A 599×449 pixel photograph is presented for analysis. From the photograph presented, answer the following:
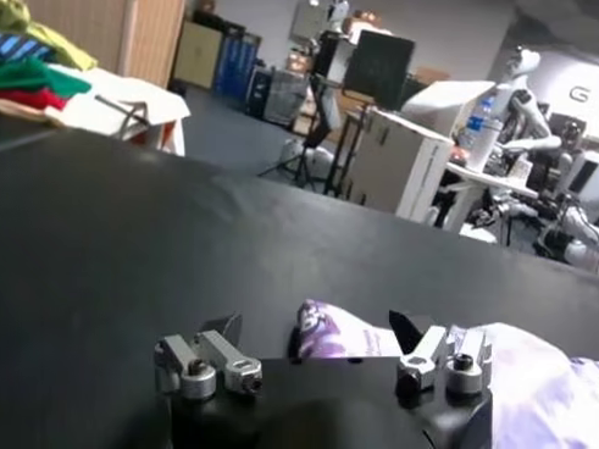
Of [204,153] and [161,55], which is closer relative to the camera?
[161,55]

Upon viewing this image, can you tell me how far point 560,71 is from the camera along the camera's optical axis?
18.299 feet

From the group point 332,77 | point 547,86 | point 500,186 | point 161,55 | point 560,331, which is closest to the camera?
point 560,331

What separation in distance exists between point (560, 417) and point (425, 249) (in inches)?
12.70

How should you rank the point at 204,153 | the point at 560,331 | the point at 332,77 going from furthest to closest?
1. the point at 204,153
2. the point at 332,77
3. the point at 560,331

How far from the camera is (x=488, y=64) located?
19.125ft

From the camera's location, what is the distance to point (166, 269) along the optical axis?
31.5 cm

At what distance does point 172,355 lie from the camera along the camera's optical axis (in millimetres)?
169

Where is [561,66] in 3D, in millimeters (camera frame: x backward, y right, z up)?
(-5556, 3685, 2215)

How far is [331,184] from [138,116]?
279.8cm

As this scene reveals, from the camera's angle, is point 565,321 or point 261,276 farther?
point 565,321

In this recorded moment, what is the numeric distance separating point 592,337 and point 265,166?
3.457 m

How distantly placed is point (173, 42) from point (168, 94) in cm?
147.6

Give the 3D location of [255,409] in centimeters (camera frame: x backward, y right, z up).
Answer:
(-14.6, -1.6, -6.8)

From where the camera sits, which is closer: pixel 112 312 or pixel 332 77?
pixel 112 312

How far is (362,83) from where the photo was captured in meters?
2.138

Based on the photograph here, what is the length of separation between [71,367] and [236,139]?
14.240 feet

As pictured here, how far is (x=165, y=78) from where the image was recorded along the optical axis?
2.370 m

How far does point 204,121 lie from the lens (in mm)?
4743

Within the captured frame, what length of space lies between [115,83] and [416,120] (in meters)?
2.210

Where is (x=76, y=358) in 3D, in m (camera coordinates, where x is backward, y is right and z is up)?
(-0.212, -0.119, -0.071)

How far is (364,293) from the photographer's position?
37.5cm

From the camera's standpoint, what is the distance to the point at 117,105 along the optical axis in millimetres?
748
